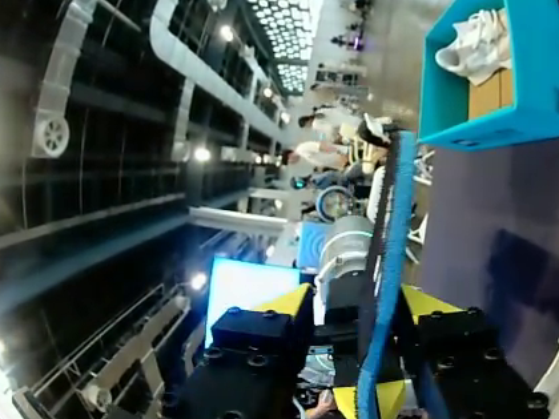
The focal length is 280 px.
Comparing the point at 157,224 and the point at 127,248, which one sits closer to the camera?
the point at 127,248

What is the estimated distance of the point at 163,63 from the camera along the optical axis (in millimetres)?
5107

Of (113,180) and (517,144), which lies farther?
(113,180)

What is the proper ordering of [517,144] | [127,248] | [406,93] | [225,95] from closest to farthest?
[517,144] → [406,93] → [127,248] → [225,95]

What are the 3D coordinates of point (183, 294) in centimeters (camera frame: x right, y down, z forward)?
(-263.7, 222.0, 689.4)

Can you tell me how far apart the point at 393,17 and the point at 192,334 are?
852.8 centimetres

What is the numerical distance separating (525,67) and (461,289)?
53.4 cm

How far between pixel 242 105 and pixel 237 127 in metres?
0.644

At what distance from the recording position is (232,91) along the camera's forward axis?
23.692ft

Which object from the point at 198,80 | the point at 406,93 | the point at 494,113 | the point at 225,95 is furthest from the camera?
the point at 225,95

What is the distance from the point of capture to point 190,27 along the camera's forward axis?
211.20 inches

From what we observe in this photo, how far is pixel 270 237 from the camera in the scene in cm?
687.7

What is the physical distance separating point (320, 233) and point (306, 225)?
8.35 inches

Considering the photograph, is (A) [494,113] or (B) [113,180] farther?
(B) [113,180]

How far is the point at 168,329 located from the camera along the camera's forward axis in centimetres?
620.8

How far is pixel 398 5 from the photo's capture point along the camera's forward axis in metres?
3.780

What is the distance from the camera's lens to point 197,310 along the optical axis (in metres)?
6.973

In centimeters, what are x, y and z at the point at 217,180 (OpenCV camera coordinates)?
(-181.2, -80.1, 797.0)

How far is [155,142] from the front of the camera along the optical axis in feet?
18.829

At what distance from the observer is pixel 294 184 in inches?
145.36

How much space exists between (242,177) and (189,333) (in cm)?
457.5

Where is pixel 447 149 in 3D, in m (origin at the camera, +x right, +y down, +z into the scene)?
(0.480, -0.171, 0.689)

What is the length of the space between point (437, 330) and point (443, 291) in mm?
729
